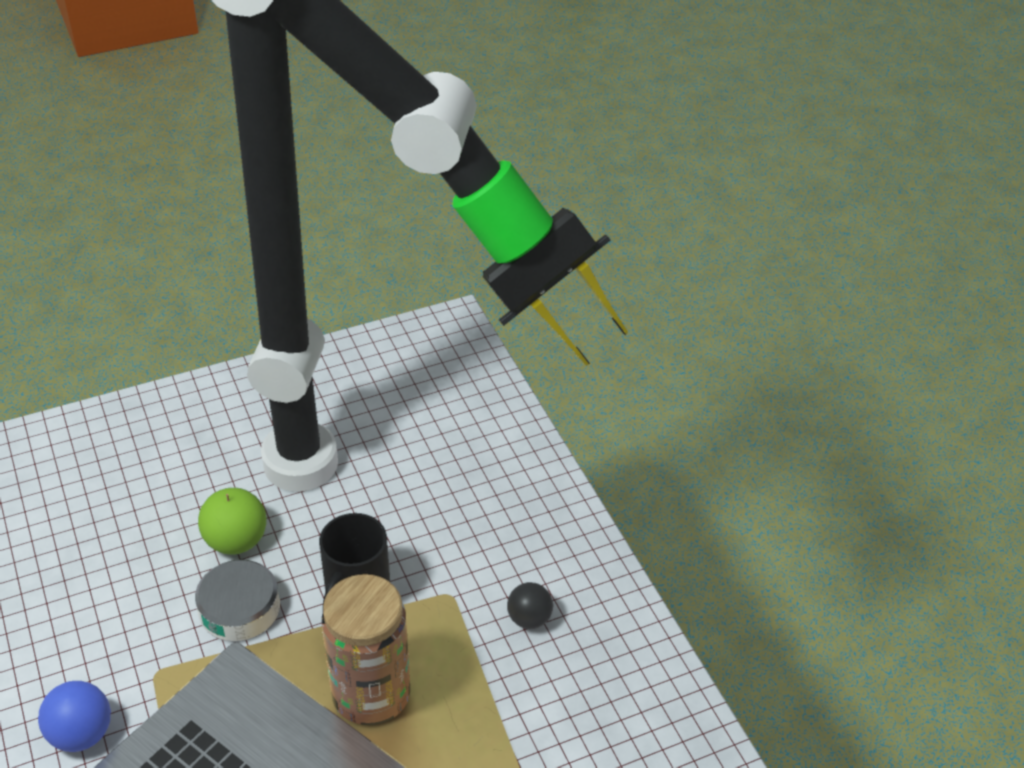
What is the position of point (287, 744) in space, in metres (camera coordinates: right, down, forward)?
(-0.216, 0.347, 1.317)

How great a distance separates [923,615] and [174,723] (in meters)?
1.518

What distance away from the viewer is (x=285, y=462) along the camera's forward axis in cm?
154.4

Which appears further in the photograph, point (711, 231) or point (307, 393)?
point (711, 231)

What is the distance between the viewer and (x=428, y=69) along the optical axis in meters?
3.635

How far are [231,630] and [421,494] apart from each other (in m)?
0.276

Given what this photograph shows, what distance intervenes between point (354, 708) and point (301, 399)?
1.133ft

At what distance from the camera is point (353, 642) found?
4.091ft

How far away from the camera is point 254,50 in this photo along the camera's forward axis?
1169mm

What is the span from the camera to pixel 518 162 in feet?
10.985

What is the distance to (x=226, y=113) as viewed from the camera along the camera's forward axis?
11.391 feet

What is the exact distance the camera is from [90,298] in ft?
9.732

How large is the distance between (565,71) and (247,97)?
8.307ft

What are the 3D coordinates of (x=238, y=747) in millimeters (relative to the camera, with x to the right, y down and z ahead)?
(-263, 349, 1314)

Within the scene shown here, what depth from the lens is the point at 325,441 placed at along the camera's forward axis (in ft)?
5.144

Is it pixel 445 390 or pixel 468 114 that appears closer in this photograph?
pixel 468 114

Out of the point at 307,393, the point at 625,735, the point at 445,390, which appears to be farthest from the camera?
the point at 445,390
